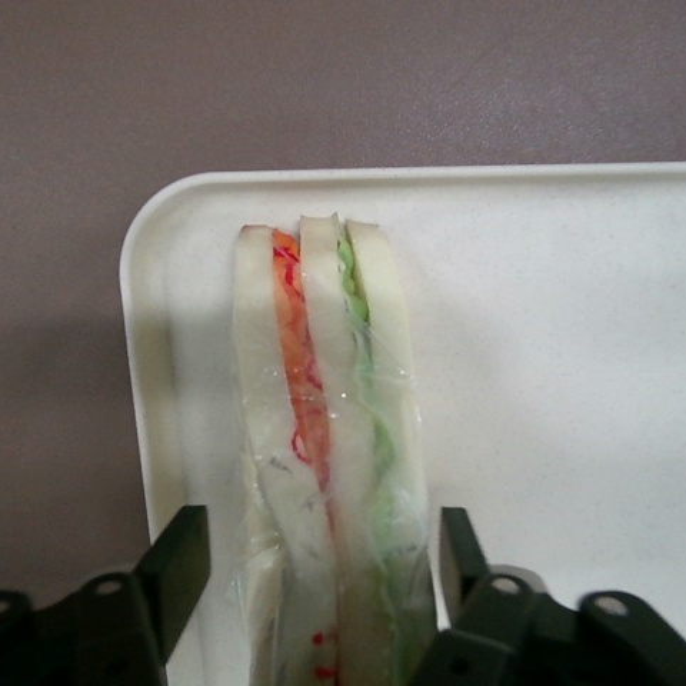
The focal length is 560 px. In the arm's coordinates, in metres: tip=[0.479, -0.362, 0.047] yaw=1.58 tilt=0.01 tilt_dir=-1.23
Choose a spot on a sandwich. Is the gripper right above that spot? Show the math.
Sandwich: at (322, 429)
Where the gripper would land: (327, 527)
Gap right in the picture ~ 0.000 m
Gap up in the picture ~ 0.036 m
Picture right, in the arm's axes = (cos(yaw), sin(yaw)) = (cos(1.58), sin(1.58)) = (-0.009, 1.000)
Picture up, in the arm's axes = (-sin(yaw), cos(yaw)) = (-1.000, -0.009)
Move = gap right * picture right + gap up * picture up = 0.000 * (-0.009, 1.000) + 0.036 * (-1.000, -0.009) = (-0.036, 0.000) m
Goal = tip + move = (0.479, -0.362) + (-0.036, 0.000) = (0.443, -0.362) m
Length of the move = sqrt((-0.036)**2 + 0.000**2) = 0.036 m
Lined up (within 0.02 m)? 0.036 >= 0.02, so no
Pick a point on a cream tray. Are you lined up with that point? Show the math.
Cream tray: at (620, 359)
Where the gripper would land: (327, 527)
Gap right in the picture ~ 0.101 m
Gap up in the picture ~ 0.042 m
Picture right, in the arm's axes = (cos(yaw), sin(yaw)) = (cos(1.58), sin(1.58)) = (-0.009, 1.000)
Picture up, in the arm's axes = (-sin(yaw), cos(yaw)) = (-1.000, -0.009)
Move = gap right * picture right + gap up * picture up = 0.101 * (-0.009, 1.000) + 0.042 * (-1.000, -0.009) = (-0.043, 0.101) m
Goal = tip + move = (0.479, -0.362) + (-0.043, 0.101) = (0.436, -0.261) m
Length of the move = sqrt((-0.043)**2 + 0.101**2) = 0.110 m
Lined up (within 0.02 m)? 0.110 >= 0.02, so no
